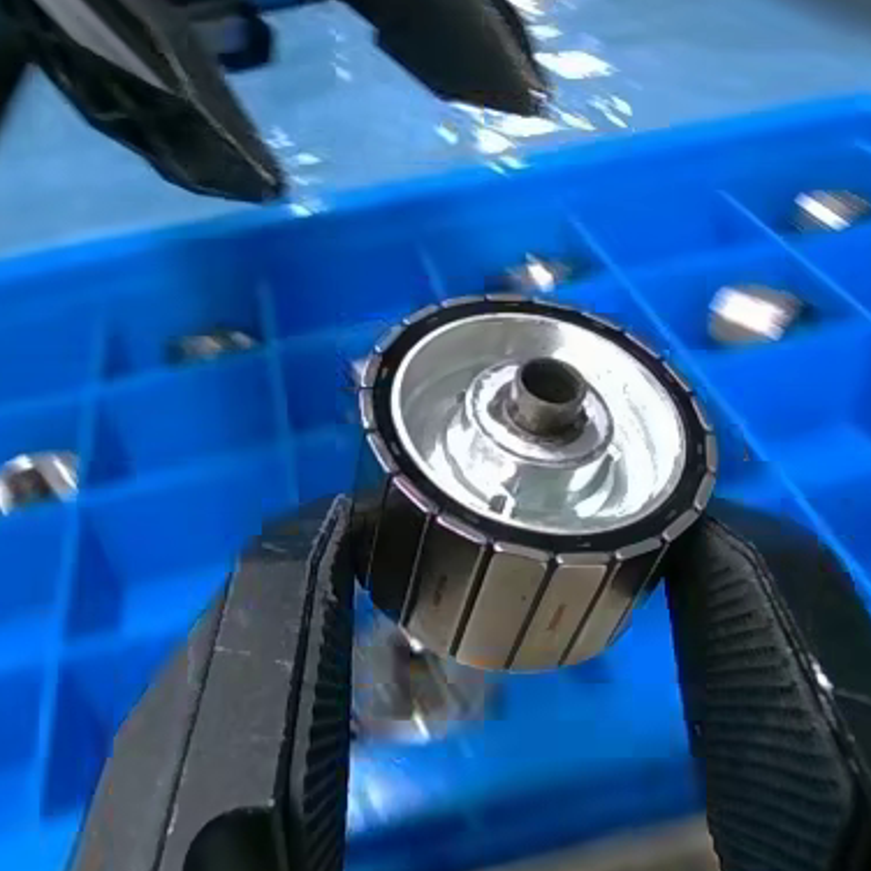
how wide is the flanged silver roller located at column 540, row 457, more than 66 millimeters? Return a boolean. False
